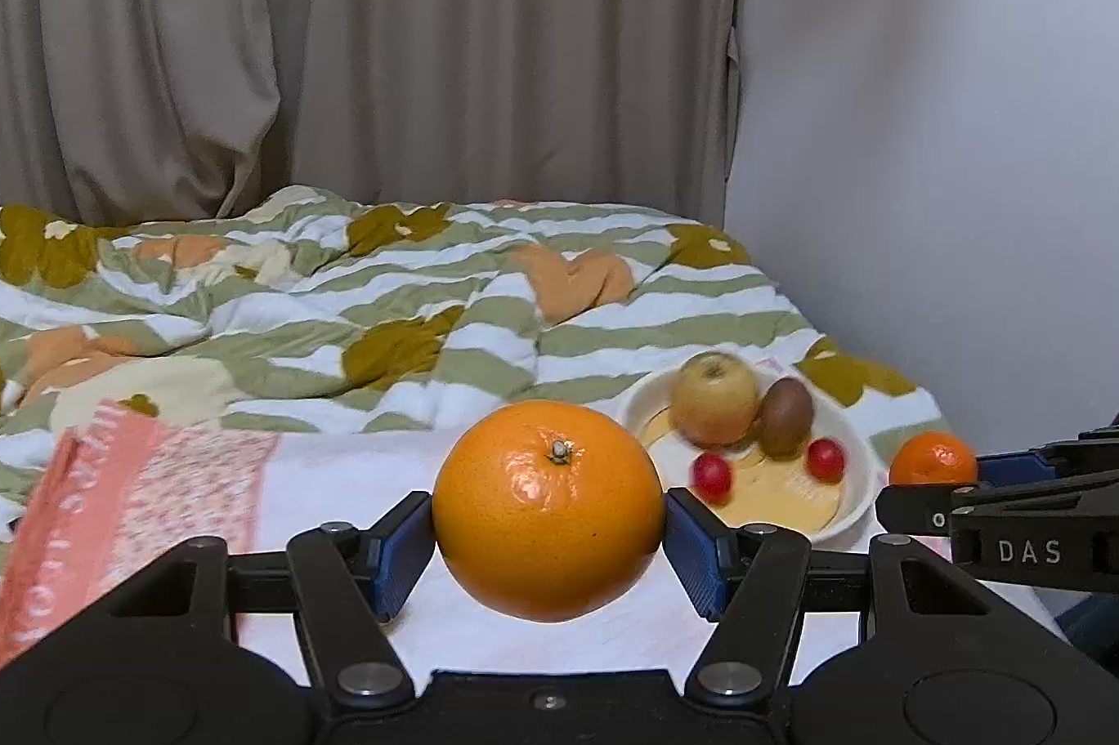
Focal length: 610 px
The true width of the large orange near [548, 501] is 5.3 cm.
